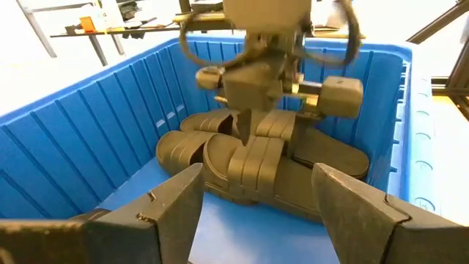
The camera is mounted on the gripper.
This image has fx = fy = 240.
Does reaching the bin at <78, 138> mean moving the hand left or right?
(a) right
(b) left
b
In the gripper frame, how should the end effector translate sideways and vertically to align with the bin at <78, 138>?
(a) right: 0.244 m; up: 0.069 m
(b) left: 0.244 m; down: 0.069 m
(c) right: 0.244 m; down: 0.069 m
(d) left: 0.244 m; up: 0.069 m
b
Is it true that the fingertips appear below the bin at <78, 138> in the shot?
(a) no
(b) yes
b
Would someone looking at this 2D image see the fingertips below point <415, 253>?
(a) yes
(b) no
b
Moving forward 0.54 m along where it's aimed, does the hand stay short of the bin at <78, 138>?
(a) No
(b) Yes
a
